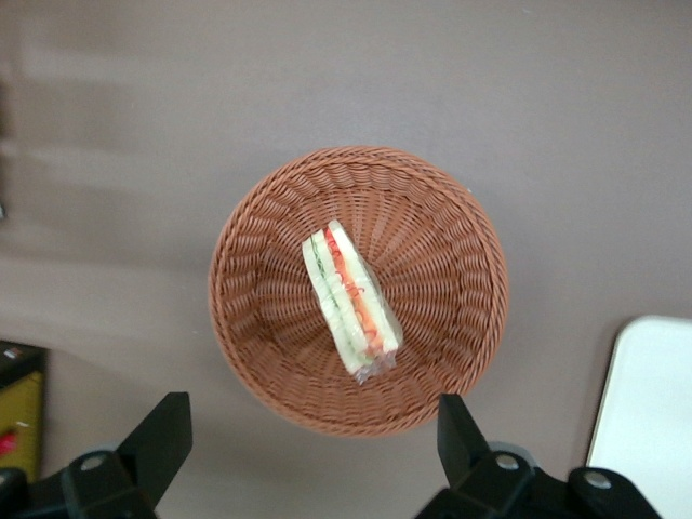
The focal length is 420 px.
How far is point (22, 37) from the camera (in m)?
0.43
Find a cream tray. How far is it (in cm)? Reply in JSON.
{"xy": [650, 417], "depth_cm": 47.4}
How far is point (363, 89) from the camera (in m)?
0.43
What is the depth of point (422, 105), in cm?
42.9
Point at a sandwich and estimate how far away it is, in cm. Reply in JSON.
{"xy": [351, 304], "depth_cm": 36.4}
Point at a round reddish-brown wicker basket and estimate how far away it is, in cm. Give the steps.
Pixel: (454, 226)
Edges: (242, 381), (474, 199)
Apparent span = √((474 - 242)² + (381 - 199)²) = 295 px
Physical span ≈ 29.2 cm
Distance from the camera = focal length · physical span / apparent span = 420 · 29.2 / 295 = 41.6 cm
